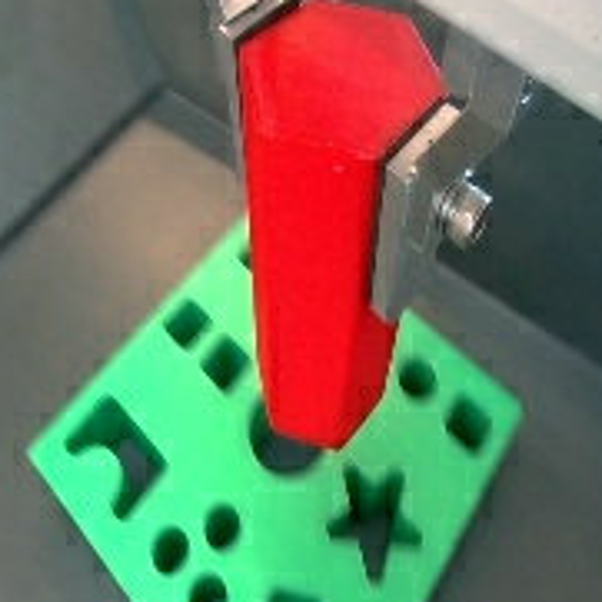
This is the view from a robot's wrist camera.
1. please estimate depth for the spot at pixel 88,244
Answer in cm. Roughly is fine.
46 cm
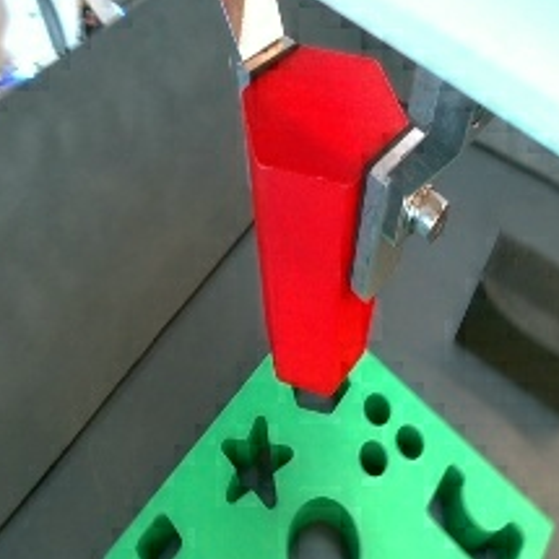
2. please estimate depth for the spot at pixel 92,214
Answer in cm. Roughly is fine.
37 cm
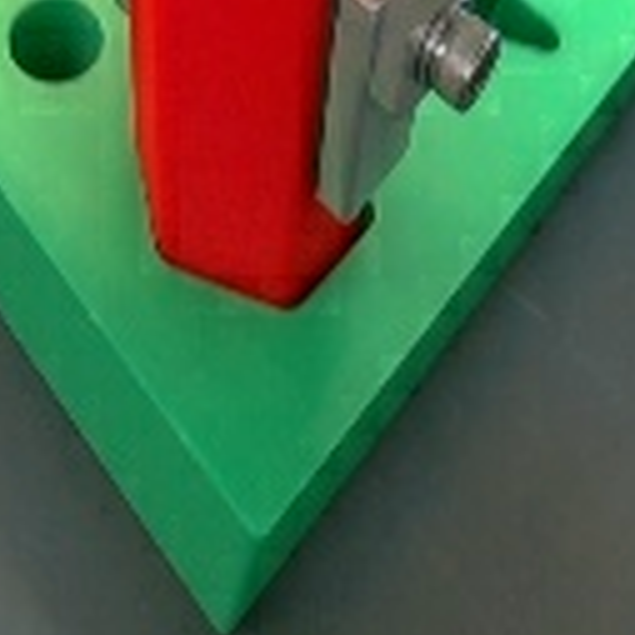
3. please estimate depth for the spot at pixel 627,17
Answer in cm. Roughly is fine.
21 cm
